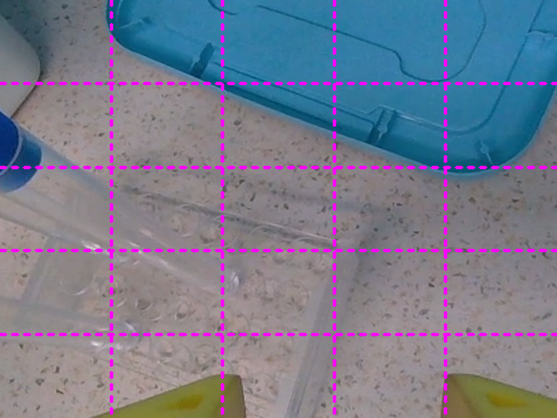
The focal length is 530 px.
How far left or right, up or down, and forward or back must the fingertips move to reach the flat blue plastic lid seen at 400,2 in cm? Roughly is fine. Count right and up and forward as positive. +3, +5, +23
